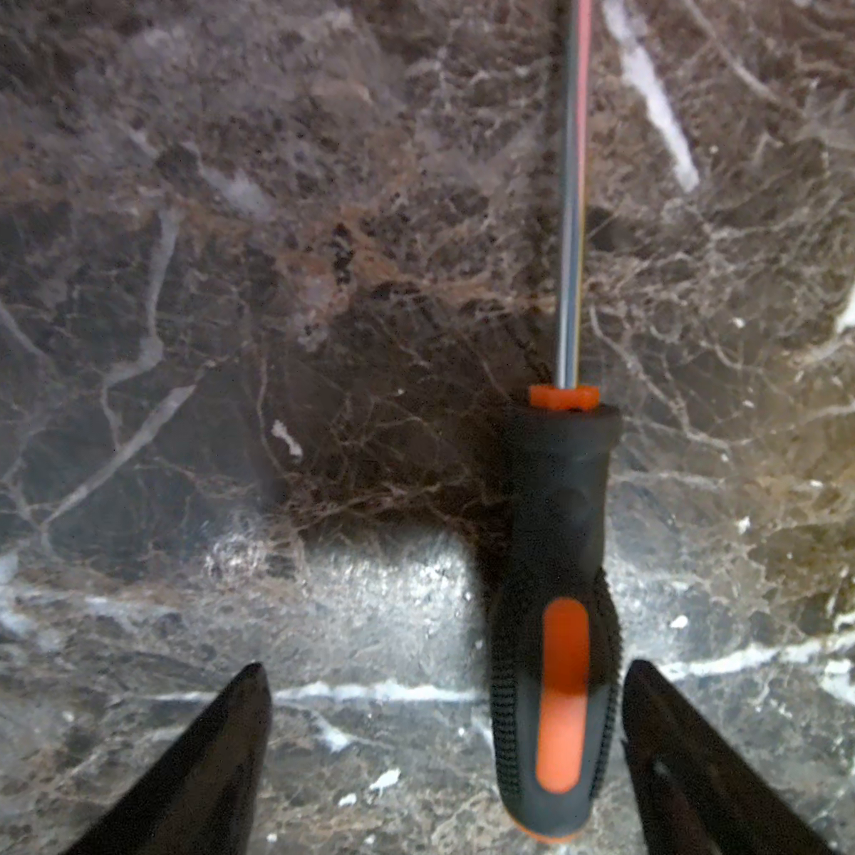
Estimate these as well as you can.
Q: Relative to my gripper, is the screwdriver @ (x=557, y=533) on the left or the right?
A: right
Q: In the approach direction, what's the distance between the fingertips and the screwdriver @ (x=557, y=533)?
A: approx. 1.7 centimeters
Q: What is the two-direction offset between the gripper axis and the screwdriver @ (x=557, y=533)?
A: right 2.5 centimeters; up 2.2 centimeters
